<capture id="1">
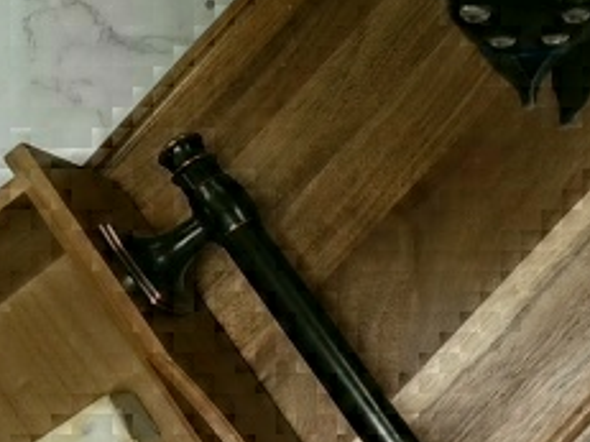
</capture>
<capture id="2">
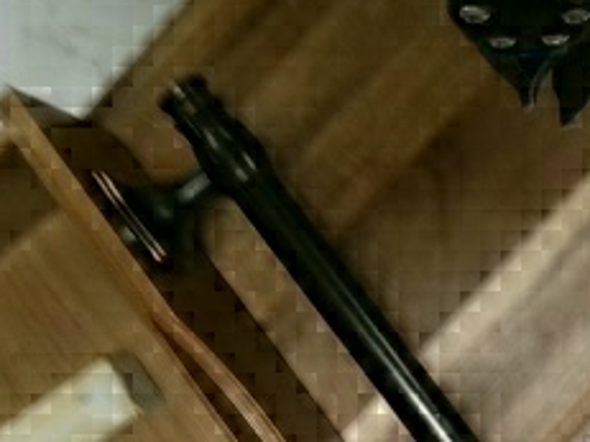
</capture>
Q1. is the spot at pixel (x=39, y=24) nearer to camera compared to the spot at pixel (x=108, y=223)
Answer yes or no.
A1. No

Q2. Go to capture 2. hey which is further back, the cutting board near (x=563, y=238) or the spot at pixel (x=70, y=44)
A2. The spot at pixel (x=70, y=44)

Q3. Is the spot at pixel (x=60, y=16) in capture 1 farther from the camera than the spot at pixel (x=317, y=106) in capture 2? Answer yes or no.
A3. Yes

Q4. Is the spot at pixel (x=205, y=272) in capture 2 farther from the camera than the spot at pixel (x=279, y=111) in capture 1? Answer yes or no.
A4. No

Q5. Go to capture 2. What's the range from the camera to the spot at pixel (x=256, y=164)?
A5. 35.5 centimeters

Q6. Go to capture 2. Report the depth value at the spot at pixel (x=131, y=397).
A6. 37.5 centimeters

